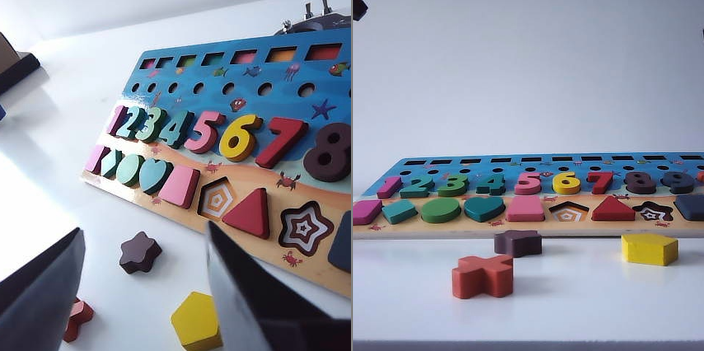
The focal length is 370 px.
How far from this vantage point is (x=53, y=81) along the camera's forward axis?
81.7 cm

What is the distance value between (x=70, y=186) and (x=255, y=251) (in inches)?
10.91

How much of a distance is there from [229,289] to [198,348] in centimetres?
17.8

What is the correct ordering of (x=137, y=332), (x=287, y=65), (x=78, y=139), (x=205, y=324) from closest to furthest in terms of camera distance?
1. (x=205, y=324)
2. (x=137, y=332)
3. (x=287, y=65)
4. (x=78, y=139)

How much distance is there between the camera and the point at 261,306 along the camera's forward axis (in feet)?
0.235

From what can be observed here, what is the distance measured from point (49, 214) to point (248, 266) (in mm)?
391

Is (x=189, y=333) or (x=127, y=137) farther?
(x=127, y=137)

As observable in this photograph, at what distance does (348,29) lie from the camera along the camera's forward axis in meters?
0.312

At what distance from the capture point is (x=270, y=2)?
61.6 cm

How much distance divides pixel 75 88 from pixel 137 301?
52.9 cm

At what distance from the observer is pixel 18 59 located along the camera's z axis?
999 millimetres

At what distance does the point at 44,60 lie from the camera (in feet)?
3.211

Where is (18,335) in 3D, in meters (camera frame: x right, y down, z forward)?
(-0.034, 0.035, 0.083)

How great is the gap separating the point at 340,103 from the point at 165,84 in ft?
0.701

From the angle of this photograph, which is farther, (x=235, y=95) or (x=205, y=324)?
(x=235, y=95)

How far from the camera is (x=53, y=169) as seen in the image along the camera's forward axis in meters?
0.519

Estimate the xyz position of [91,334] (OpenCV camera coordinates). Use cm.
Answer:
(-6.5, 12.4, 29.4)

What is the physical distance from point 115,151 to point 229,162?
0.522 ft

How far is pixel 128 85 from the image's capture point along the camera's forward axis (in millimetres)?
494

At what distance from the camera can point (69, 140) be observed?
56.5 centimetres

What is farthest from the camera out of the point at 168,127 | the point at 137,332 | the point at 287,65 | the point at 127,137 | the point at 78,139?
the point at 78,139

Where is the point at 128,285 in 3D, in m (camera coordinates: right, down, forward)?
(-0.039, 0.092, 0.313)

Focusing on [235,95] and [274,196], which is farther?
[235,95]
